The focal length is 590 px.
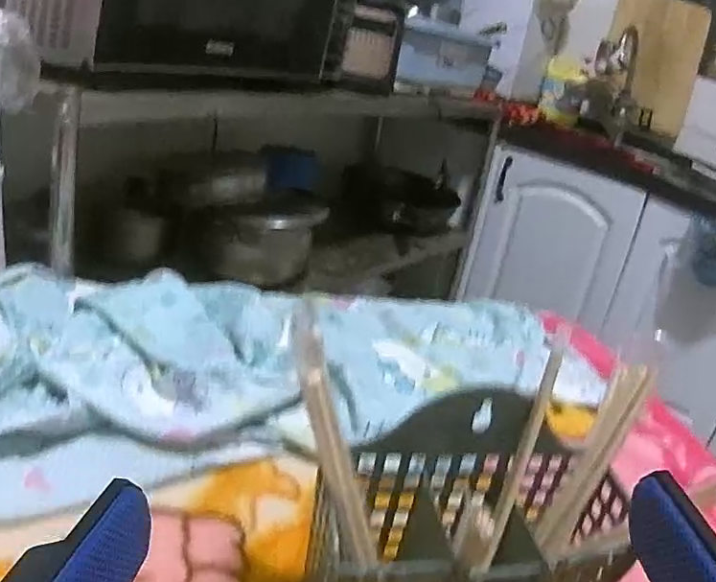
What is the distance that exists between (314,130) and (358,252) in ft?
1.340

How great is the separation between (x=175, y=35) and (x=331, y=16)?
0.907 ft

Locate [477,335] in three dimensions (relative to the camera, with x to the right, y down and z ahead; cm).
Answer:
(14.4, 5.2, 70.2)

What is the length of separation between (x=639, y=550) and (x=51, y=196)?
66.7 centimetres

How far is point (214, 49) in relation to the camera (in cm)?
71.5

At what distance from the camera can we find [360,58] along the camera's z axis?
0.999 m

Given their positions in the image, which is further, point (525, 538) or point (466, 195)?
point (466, 195)

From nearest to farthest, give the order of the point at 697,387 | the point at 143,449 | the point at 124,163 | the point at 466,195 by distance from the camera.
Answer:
1. the point at 143,449
2. the point at 124,163
3. the point at 697,387
4. the point at 466,195

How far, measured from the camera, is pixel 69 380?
0.414m

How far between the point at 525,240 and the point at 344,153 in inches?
21.66

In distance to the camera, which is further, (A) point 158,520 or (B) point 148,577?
(A) point 158,520

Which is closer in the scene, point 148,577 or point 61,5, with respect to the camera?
point 148,577

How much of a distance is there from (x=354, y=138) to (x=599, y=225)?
0.708 metres

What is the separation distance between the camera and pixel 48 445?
15.62 inches

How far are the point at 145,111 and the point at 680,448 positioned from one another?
71.5cm

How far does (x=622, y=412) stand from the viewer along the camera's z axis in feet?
1.043

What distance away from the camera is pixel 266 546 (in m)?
0.368

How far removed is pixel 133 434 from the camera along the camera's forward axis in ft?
1.398

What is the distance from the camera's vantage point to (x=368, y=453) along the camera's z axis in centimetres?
30.6

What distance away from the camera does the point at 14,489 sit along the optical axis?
1.146 ft

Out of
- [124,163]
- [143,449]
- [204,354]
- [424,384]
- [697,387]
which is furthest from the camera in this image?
[697,387]

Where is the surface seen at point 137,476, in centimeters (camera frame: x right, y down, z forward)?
(-16.0, 13.1, 39.2)

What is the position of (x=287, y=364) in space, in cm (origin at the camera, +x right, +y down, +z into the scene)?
(-5.9, 6.1, 49.0)
